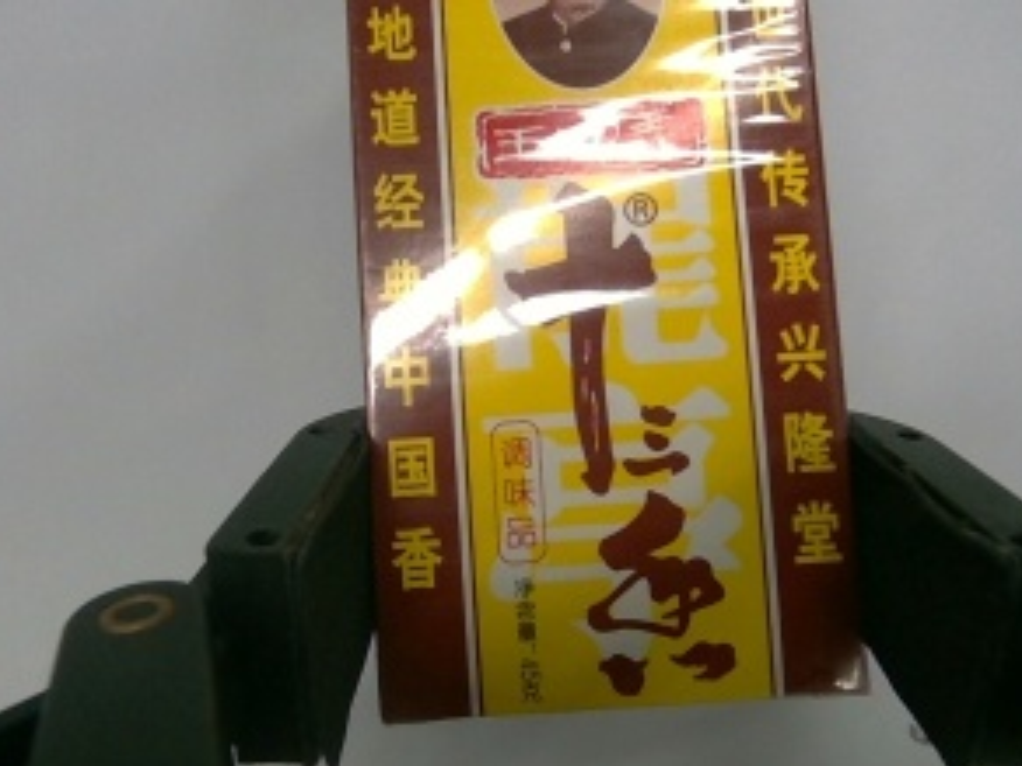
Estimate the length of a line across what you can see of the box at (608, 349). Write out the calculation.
True size ~ 5.1 cm
Endpoints: (368, 361), (836, 338)
Apparent size = sqrt((836 - 368)**2 + (361 - 338)**2) = 469 px
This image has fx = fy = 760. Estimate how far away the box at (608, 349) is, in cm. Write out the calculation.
Distance = focal length * true size / apparent size = 760 * 5.1 / 469 = 8.3 cm
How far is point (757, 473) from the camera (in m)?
0.081
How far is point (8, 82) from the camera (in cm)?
14.5
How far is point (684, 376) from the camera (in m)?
0.082
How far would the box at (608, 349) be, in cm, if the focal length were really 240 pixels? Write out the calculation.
Distance = focal length * true size / apparent size = 240 * 5.1 / 469 = 2.6 cm
